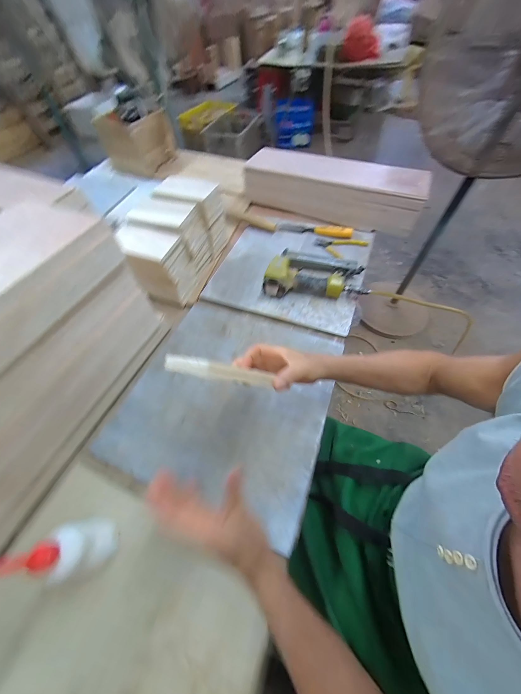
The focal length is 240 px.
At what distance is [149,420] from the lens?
48.8 centimetres

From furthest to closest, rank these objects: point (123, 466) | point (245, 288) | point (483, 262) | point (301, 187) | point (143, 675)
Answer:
point (483, 262) → point (301, 187) → point (245, 288) → point (123, 466) → point (143, 675)

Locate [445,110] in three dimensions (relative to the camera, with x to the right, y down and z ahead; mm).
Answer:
(601, -772, 770)

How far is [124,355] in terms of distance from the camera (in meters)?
0.493

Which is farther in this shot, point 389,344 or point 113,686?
point 389,344

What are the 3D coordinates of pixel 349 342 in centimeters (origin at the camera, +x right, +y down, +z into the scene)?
(49.8, -2.9, 134.3)

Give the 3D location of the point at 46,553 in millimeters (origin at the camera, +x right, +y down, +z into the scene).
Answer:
(-255, 245, 293)

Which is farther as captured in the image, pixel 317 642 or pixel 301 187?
pixel 301 187

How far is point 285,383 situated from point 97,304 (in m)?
0.334

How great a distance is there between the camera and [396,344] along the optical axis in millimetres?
1312

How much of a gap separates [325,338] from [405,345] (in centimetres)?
98.6

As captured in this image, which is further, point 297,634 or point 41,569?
point 41,569

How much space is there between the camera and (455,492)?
0.217 m

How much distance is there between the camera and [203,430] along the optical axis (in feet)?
1.485

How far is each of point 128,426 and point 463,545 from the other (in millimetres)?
517

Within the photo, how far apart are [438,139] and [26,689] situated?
1.683 metres

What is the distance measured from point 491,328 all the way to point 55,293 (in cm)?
184.4

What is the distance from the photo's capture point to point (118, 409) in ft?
1.676

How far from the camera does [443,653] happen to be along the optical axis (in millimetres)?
189

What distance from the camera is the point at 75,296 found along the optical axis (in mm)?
362

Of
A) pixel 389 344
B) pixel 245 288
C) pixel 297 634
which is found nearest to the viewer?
pixel 297 634

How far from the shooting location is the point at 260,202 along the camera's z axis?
0.852m

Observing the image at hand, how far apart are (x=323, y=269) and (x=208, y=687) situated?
76.6cm
